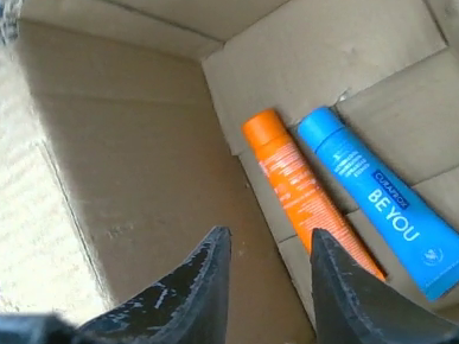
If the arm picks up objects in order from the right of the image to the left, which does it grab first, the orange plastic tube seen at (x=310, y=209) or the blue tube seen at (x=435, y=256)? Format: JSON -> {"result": "the blue tube"}
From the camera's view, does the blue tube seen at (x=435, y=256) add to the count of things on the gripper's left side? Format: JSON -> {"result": "no"}
